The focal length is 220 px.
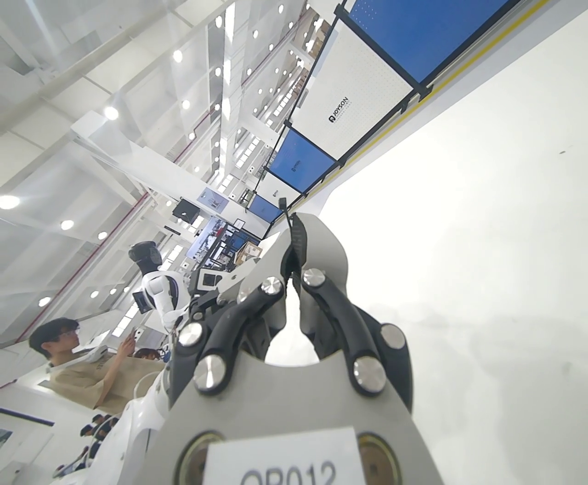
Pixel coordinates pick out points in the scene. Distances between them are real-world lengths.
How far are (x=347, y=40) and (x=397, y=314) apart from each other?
2.510m

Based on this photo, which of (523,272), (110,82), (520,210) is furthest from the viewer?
(110,82)

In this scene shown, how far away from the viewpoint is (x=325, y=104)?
8.365 ft

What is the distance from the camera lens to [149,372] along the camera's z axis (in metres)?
1.404

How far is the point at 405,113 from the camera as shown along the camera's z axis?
2.132 metres

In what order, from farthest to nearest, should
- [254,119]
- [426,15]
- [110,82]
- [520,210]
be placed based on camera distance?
[254,119], [110,82], [426,15], [520,210]

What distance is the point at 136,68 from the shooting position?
3.099 meters

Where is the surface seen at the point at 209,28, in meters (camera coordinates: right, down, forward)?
(-1.691, -3.861, 3.929)

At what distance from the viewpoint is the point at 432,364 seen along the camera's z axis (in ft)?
0.597

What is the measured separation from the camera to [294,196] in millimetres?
4431

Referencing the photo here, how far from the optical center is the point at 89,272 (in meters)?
4.285

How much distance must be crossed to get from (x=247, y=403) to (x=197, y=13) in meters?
5.250

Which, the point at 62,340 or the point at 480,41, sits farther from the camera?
the point at 480,41

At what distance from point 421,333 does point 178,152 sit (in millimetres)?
6157

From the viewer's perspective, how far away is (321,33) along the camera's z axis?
5.070m

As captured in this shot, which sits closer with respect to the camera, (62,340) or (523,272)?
(523,272)

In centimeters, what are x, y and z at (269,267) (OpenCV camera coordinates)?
(-1.3, 1.7, 10.0)

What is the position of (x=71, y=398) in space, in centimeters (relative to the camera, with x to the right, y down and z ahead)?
(-137.2, 102.4, 120.7)

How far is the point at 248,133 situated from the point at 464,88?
17.202 feet

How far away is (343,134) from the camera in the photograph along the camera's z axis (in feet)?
9.229

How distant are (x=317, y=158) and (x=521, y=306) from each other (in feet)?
11.334

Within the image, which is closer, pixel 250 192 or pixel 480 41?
pixel 480 41

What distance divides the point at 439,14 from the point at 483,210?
222.8 centimetres
